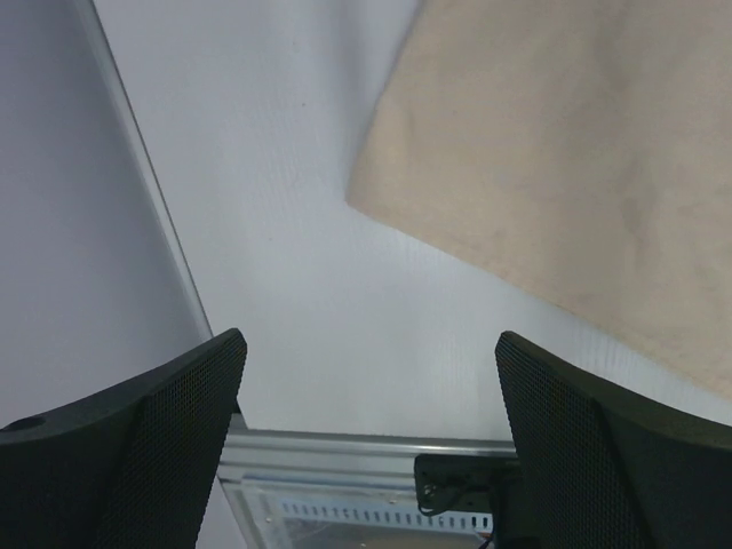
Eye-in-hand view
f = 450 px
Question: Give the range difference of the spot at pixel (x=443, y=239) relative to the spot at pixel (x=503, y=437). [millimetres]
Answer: -86

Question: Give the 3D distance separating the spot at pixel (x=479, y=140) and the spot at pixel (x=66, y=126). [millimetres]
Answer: 259

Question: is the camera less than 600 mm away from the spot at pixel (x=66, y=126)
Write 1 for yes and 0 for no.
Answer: 1

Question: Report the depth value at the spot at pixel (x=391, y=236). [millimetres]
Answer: 302

